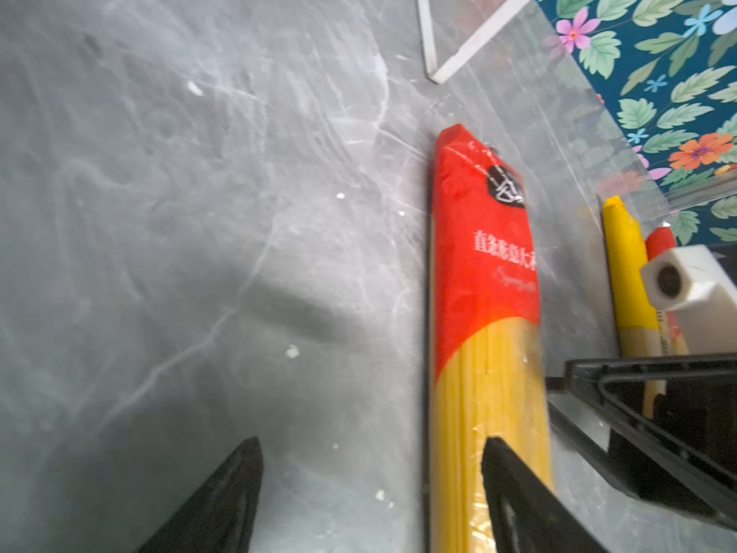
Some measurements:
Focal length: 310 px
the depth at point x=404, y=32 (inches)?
8.5in.
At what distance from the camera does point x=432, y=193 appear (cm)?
19.5cm.
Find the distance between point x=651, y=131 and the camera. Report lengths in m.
0.567m.
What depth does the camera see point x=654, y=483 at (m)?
0.168m.
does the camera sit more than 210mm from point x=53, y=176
No.
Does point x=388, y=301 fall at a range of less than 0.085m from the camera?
No.
